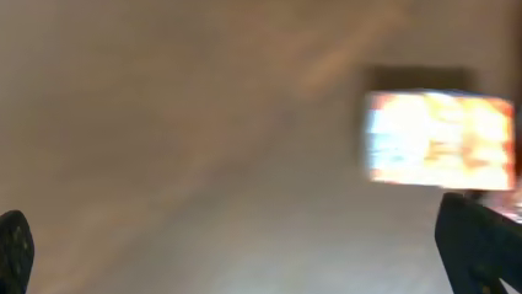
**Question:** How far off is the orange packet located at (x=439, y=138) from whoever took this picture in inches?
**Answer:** 9.1

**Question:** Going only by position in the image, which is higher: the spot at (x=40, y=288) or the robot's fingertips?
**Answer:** the robot's fingertips

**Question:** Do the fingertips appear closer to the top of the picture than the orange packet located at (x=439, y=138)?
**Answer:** no

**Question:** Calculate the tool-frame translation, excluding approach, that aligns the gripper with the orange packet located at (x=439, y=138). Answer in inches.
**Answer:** 4.9 right; 1.9 down

